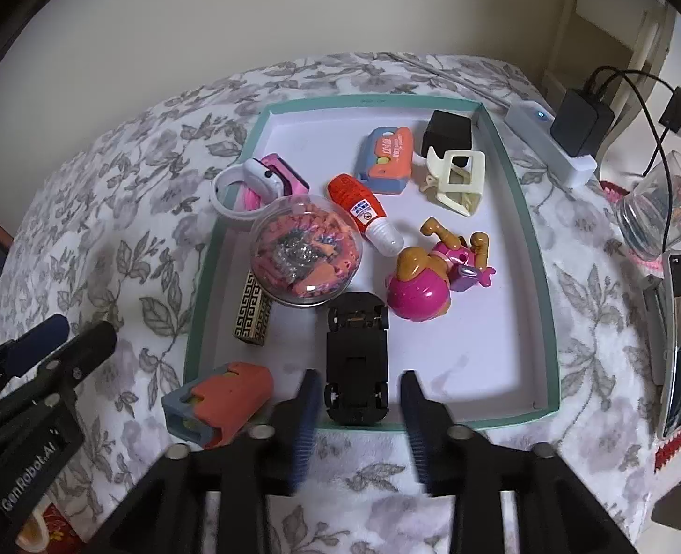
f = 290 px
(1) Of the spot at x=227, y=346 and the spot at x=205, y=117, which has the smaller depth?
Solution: The spot at x=227, y=346.
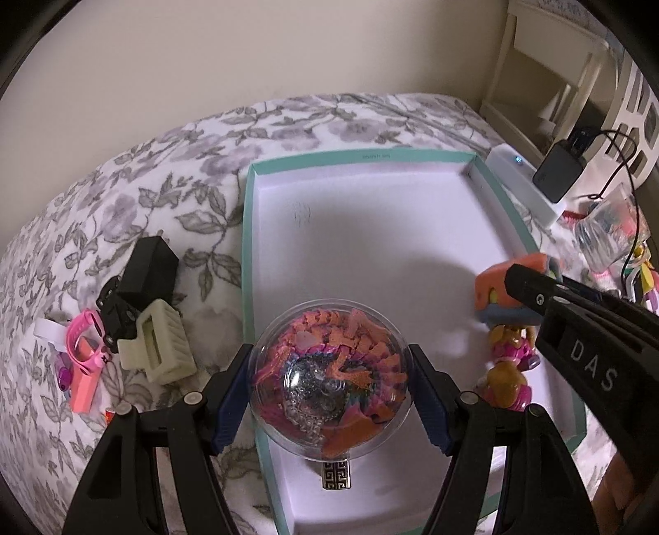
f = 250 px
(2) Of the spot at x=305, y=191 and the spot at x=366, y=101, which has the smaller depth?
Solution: The spot at x=305, y=191.
